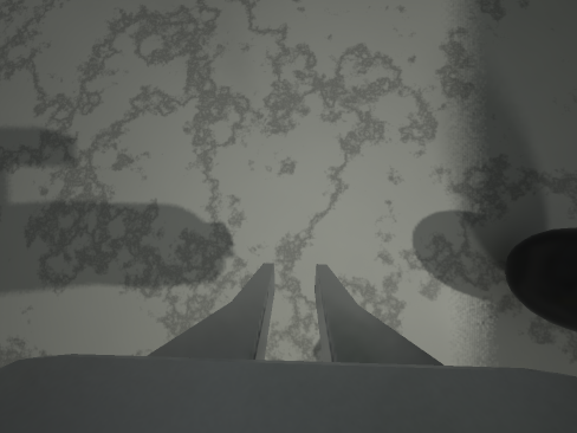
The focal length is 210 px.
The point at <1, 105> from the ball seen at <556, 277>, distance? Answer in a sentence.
distance from the point at <1, 105> to the ball seen at <556, 277> is roughly 434 mm

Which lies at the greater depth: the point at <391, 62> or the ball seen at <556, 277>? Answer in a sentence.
Seen from the camera, of the point at <391, 62> and the ball seen at <556, 277> the further one is the point at <391, 62>.

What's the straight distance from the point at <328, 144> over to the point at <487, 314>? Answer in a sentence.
A string stretched from the point at <328, 144> to the point at <487, 314> would measure 164 mm.

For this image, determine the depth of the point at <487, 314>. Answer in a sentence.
The camera's distance to the point at <487, 314> comes out to 138 mm.

